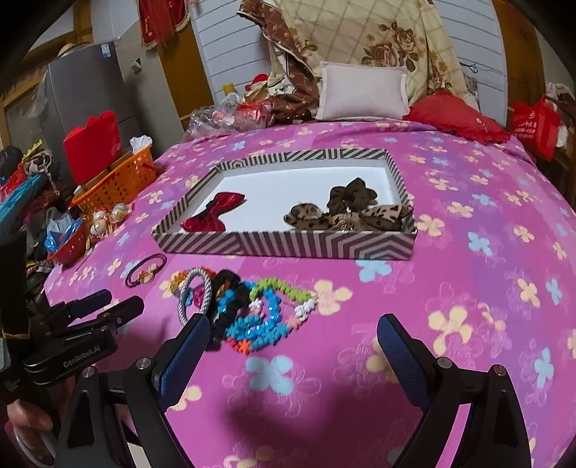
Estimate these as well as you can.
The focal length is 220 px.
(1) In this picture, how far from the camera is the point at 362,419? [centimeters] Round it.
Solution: 12
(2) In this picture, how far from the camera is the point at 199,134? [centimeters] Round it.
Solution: 85
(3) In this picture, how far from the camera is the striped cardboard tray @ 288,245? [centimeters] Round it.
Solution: 22
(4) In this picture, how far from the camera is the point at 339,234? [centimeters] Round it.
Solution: 20
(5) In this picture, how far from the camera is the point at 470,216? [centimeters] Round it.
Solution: 23
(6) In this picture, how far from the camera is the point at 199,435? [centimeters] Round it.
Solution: 12
